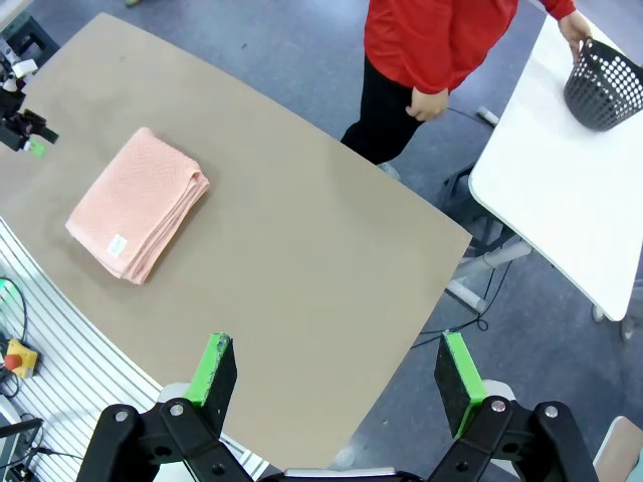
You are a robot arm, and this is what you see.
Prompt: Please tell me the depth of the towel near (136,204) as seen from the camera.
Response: roughly 611 mm

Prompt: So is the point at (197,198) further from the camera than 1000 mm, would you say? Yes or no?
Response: no

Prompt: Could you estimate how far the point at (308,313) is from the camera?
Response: roughly 655 mm

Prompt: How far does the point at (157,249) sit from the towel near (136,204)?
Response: roughly 94 mm

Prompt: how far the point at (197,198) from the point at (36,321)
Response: roughly 576 mm

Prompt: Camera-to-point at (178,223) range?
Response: roughly 646 mm

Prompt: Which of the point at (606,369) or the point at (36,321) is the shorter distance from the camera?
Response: the point at (36,321)

